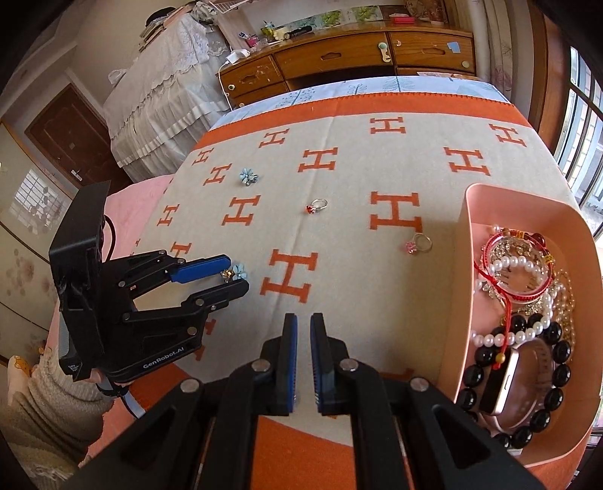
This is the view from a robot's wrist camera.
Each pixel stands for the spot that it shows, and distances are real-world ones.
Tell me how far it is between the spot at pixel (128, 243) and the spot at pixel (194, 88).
88.7 cm.
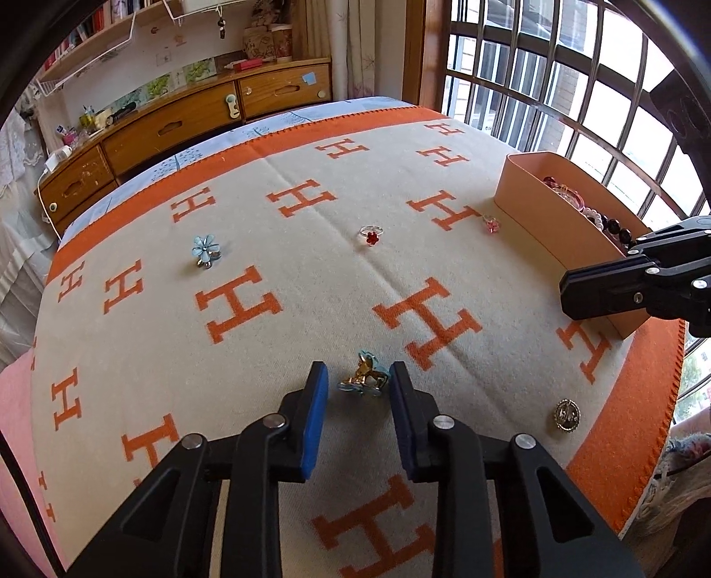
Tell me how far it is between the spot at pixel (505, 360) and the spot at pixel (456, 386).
3.5 cm.
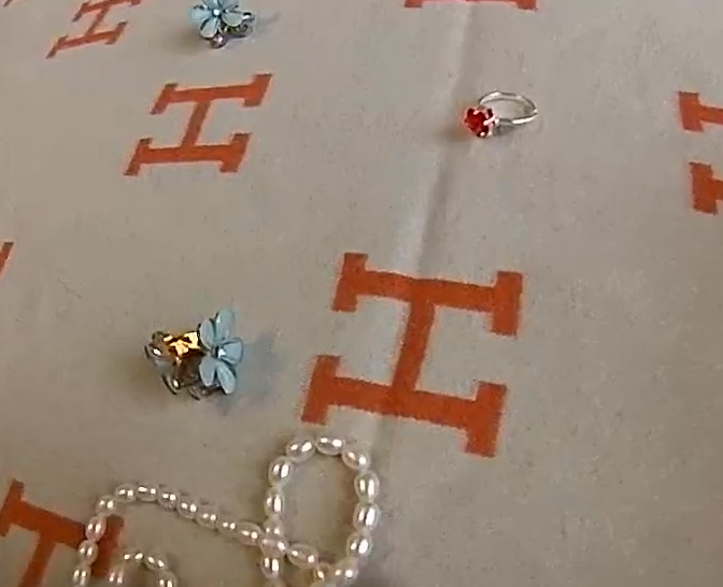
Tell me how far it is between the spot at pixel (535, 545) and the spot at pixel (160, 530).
8.7 cm.
